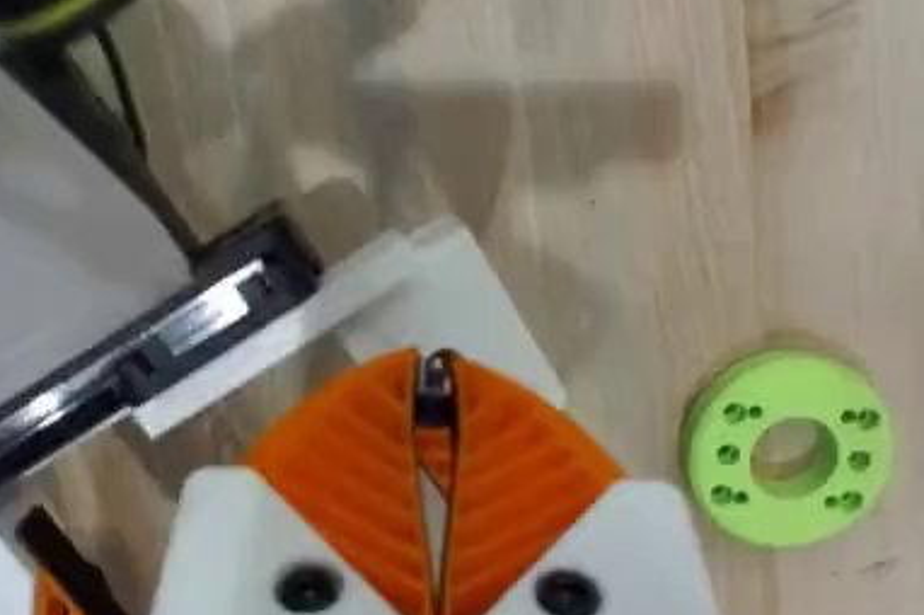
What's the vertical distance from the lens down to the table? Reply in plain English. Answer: The camera is at 37.2 cm.
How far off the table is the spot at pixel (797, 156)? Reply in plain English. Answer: It's 0.0 cm up.
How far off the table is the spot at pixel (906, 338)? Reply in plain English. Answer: Its height is 0.0 cm.
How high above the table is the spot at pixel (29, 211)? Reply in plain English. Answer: It's 22.5 cm up.
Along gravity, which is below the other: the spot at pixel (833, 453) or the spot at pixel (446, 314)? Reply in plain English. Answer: It's the spot at pixel (833, 453).
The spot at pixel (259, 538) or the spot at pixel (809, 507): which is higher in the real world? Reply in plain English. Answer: The spot at pixel (259, 538) is higher.
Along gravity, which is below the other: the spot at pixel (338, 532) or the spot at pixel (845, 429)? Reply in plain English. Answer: It's the spot at pixel (845, 429).
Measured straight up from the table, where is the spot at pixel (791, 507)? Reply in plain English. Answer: Its height is 2.1 cm.
